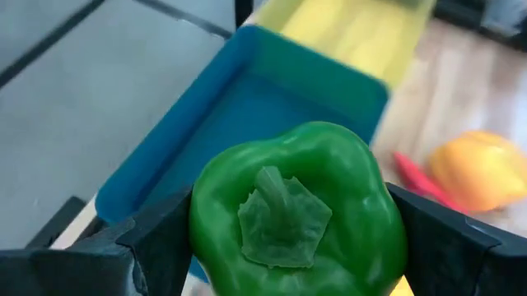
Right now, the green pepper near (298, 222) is 2.9 centimetres from the gripper tips.
